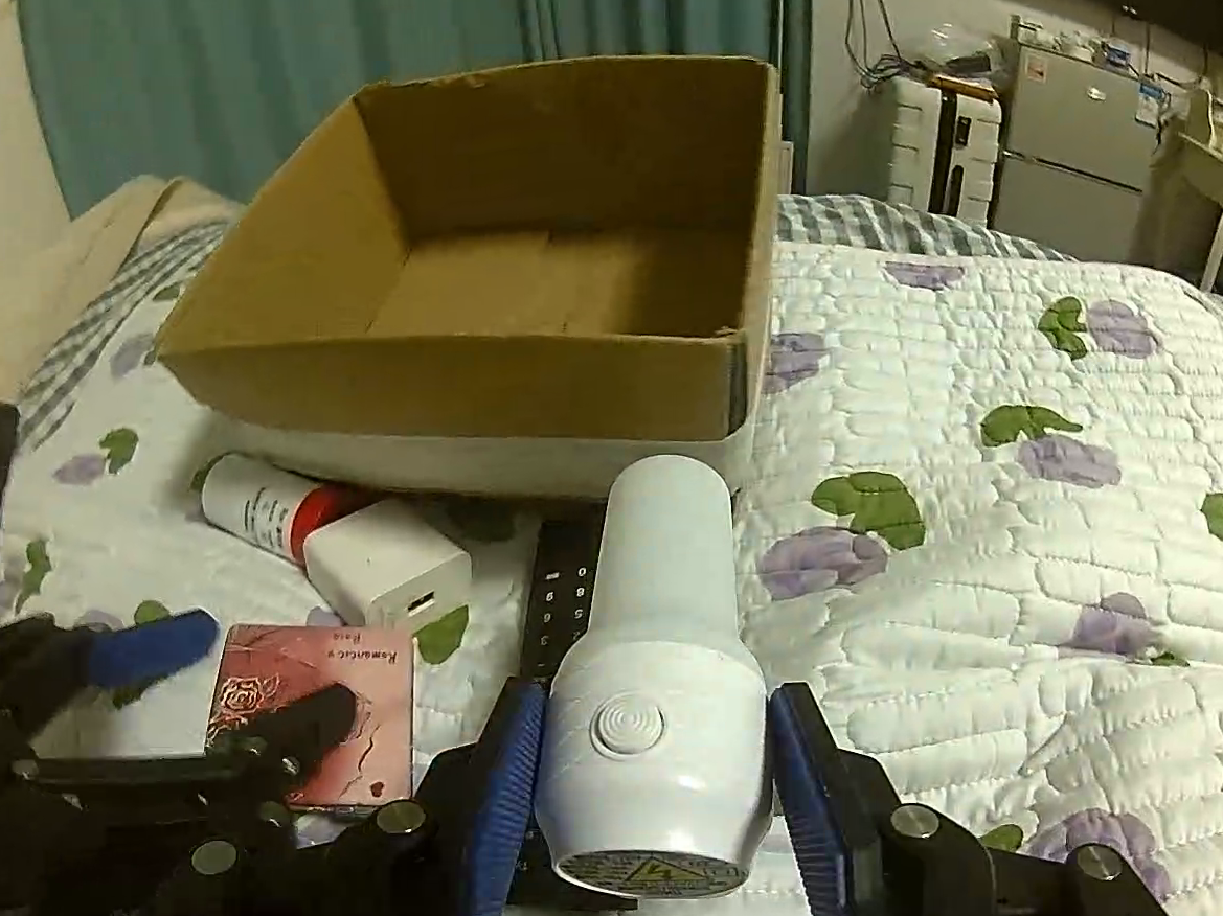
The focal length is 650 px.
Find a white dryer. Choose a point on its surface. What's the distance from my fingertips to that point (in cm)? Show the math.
Where the fingertips would meet: at (660, 708), depth ~ 12.9 cm
White dryer: at (663, 674), depth ~ 10.6 cm
Forward = object depth - fingertip depth = 10.6 - 12.9 = -2.3 cm
Right of the fingertips ~ 0.0 cm
Down from the fingertips ~ -1.2 cm
Distance = sqrt(forward**2 + right**2 + down**2) = sqrt((-2.3)**2 + 0.0**2 + (-1.2)**2) = 2.6 cm
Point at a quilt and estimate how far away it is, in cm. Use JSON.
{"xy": [1077, 580], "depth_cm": 18.8}
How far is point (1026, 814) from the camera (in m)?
0.15
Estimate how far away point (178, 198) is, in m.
0.55
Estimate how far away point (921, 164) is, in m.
1.29
